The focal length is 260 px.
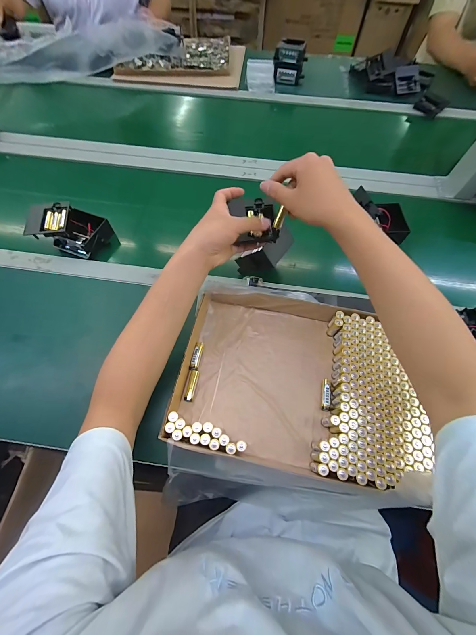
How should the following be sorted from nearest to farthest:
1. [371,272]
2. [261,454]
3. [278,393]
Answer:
[371,272], [261,454], [278,393]

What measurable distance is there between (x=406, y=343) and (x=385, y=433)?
135mm

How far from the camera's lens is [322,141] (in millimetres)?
1526

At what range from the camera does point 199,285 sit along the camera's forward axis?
1.267 ft

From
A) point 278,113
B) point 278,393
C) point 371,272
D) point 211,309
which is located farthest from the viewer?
point 278,113

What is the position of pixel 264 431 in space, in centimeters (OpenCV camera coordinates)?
(4.0, 17.6, 40.2)

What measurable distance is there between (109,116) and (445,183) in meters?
1.351

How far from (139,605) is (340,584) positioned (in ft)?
0.560

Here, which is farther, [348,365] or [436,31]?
[436,31]

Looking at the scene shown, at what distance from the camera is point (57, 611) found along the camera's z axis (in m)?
0.173

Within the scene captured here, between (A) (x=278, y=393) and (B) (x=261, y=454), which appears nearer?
(B) (x=261, y=454)

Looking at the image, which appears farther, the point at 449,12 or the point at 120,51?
the point at 449,12

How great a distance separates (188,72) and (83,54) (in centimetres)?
34.6

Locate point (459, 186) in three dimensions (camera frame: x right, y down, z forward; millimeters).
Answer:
(526, -312, 615)

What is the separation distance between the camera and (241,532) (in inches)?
15.75

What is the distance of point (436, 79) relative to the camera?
0.954 m

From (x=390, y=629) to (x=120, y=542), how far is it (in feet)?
0.773

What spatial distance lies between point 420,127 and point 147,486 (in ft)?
5.661

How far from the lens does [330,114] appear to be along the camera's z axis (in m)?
1.413

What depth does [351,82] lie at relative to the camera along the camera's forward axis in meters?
0.895

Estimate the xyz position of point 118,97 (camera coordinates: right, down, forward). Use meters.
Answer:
(-0.521, -0.956, 1.128)

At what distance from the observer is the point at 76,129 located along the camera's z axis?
1.123 m

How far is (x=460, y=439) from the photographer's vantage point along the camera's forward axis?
0.782 ft
